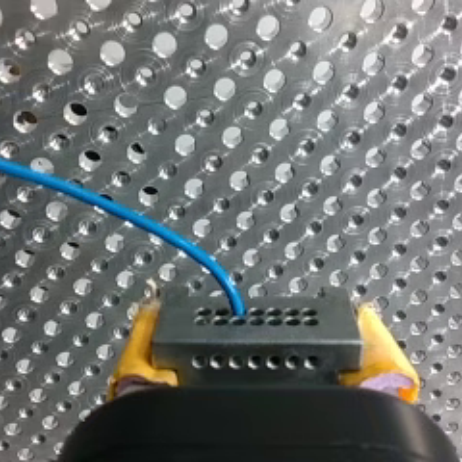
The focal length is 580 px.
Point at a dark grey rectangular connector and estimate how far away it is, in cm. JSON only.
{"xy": [291, 343], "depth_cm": 11.3}
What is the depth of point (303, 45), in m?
0.23
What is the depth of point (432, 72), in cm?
23.8
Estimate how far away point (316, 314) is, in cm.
12.1
